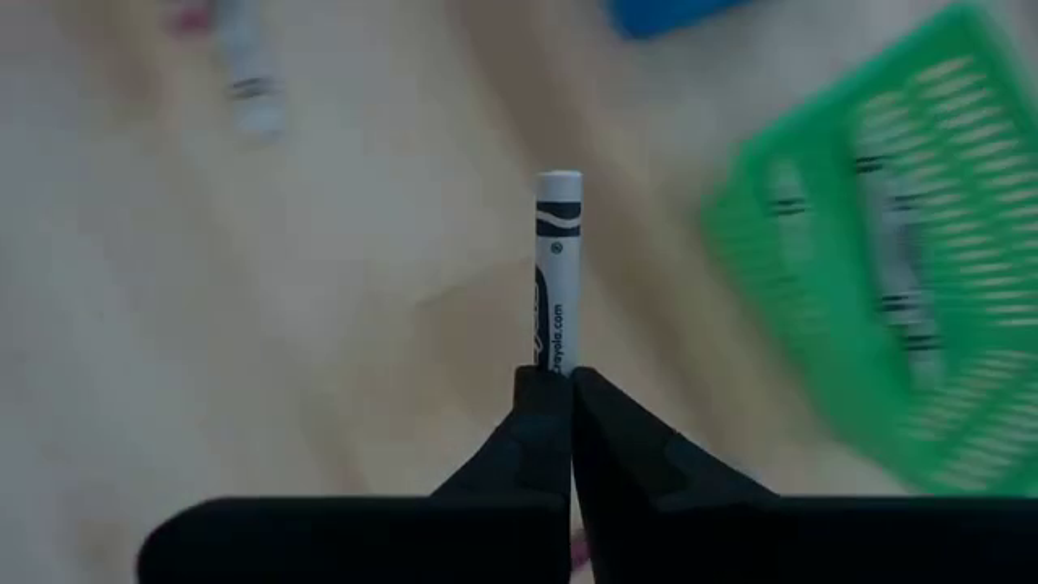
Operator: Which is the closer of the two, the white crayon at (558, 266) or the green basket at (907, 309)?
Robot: the white crayon
